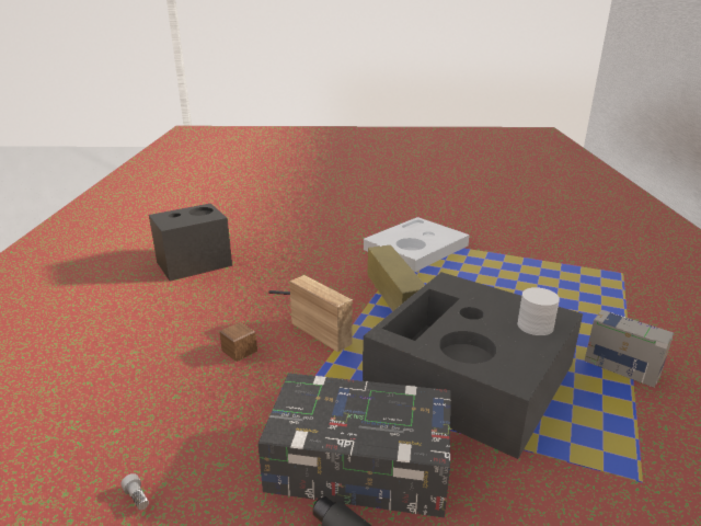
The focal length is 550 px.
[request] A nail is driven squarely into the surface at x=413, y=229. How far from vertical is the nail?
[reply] 5 degrees.
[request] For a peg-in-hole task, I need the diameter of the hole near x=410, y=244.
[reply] 4.1 centimetres.
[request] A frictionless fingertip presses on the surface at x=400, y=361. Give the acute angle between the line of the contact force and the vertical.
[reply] 90 degrees.
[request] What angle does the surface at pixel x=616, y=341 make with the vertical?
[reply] 0 degrees.
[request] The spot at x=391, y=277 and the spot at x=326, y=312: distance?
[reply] 10.1 centimetres.
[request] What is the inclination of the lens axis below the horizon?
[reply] 26 degrees.
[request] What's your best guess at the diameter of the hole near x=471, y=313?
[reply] 2.2 centimetres.
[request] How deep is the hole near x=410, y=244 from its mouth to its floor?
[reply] 1.4 centimetres.
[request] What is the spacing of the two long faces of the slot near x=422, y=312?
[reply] 3.4 centimetres.
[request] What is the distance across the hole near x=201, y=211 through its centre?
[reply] 3.1 centimetres.
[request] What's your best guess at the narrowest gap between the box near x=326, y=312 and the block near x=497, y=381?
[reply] 4.7 centimetres.
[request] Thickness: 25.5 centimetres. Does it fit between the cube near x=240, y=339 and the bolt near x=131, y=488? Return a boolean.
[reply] False
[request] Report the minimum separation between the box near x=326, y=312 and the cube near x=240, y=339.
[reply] 5.6 centimetres.
